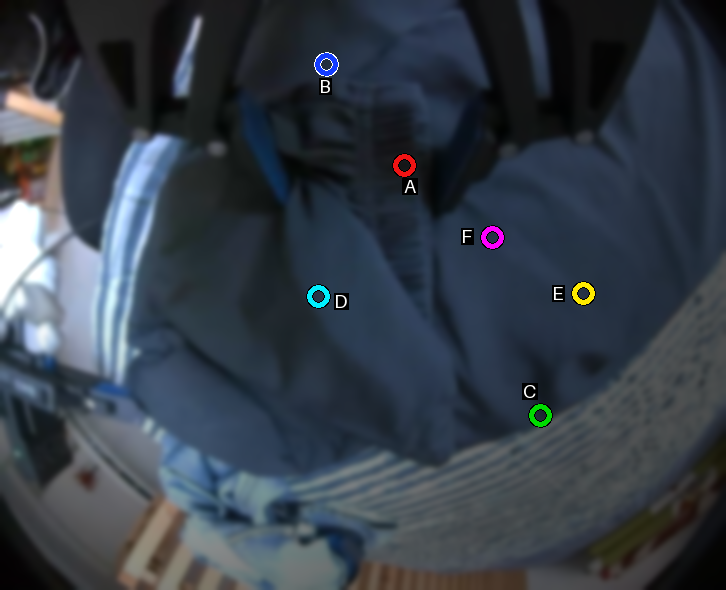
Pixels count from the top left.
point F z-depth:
122 millimetres
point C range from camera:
159 millimetres
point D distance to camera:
117 millimetres
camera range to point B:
95 millimetres
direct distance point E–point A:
120 millimetres
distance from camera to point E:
122 millimetres
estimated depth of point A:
103 millimetres
